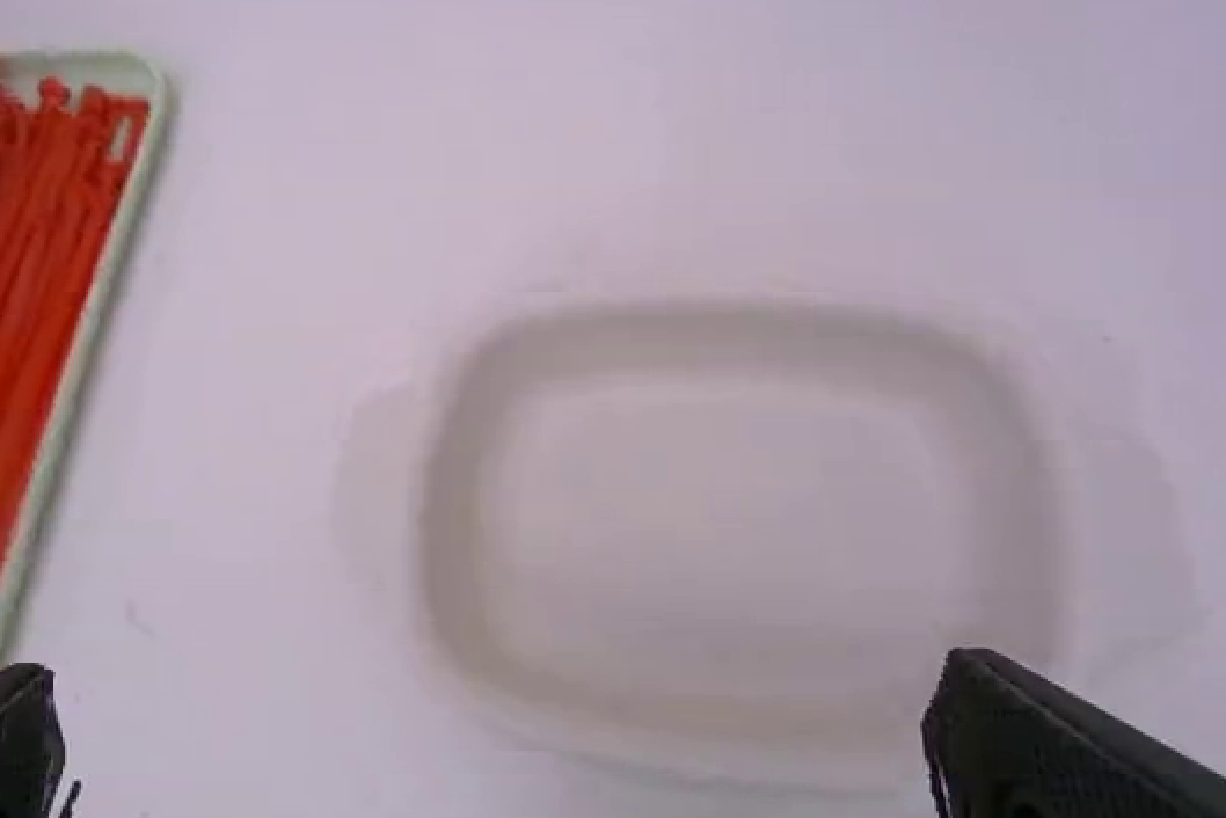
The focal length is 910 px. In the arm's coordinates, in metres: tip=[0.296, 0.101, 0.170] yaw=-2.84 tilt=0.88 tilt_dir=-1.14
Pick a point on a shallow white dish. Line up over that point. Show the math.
Shallow white dish: at (714, 534)
Going straight down, the gripper lands at: (600, 751)
Gap right in the picture ≈ 0.040 m
Gap up in the picture ≈ 0.067 m
Picture right, in the arm's axes = (cos(yaw), sin(yaw)) = (cos(-2.84), sin(-2.84)) = (-0.955, -0.297)
Picture up, in the arm's axes = (-sin(yaw), cos(yaw)) = (0.297, -0.955)
Move = gap right * picture right + gap up * picture up = 0.040 * (-0.955, -0.297) + 0.067 * (0.297, -0.955) = (-0.018, -0.076) m
New position = tip + move = (0.296, 0.101) + (-0.018, -0.076) = (0.278, 0.025) m
Length of the move = sqrt((-0.018)^2 + (-0.076)^2) = 0.078 m
Lined up to begin with (within 0.02 m)? 0.078 >= 0.02, so no
